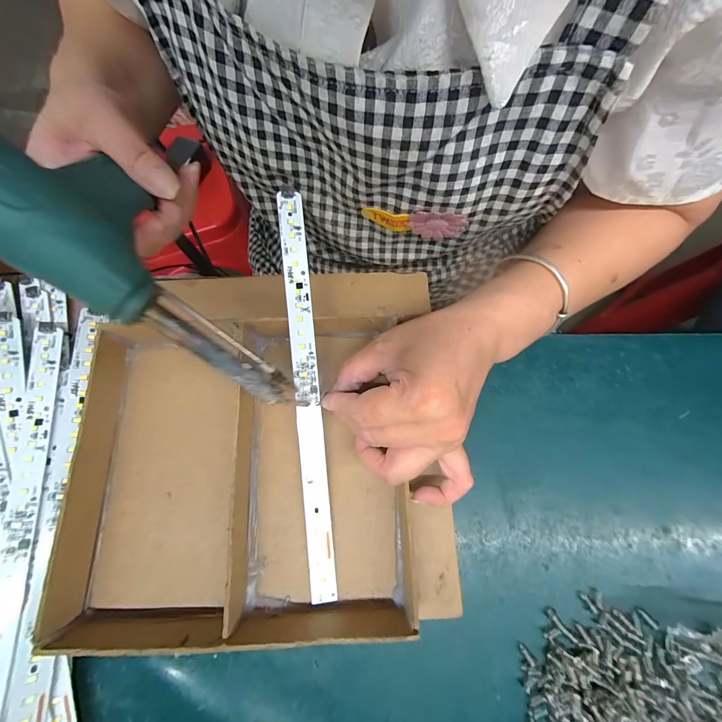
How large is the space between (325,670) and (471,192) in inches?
12.38

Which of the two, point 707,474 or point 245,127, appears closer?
point 245,127

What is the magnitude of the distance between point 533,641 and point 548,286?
0.236m

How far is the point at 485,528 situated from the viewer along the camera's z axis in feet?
0.759

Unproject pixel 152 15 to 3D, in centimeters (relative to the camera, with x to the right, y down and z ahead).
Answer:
(-11.6, -19.1, 17.8)

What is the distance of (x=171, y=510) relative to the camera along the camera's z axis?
232mm

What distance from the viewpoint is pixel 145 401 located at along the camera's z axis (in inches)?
10.08

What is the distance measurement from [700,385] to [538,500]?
0.169 metres

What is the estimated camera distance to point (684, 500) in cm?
23.7

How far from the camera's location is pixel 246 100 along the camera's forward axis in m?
0.191

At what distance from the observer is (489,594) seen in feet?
0.724

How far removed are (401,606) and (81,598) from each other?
0.208 m

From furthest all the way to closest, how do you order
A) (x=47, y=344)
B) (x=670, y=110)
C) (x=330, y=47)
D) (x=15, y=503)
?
(x=47, y=344) → (x=15, y=503) → (x=670, y=110) → (x=330, y=47)

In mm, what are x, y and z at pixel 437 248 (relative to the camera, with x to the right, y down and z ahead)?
(62, -90, 258)

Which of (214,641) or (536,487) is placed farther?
(536,487)

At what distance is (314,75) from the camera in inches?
6.06

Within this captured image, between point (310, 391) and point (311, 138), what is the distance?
16.2 cm

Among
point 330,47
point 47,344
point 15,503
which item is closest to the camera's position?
point 330,47

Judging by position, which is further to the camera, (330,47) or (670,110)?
(670,110)

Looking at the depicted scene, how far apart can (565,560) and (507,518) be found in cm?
4.6

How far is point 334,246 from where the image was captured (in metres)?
0.278

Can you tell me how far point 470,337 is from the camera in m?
0.193

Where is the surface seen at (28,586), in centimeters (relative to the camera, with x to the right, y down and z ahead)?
(-20.2, 13.7, 19.6)
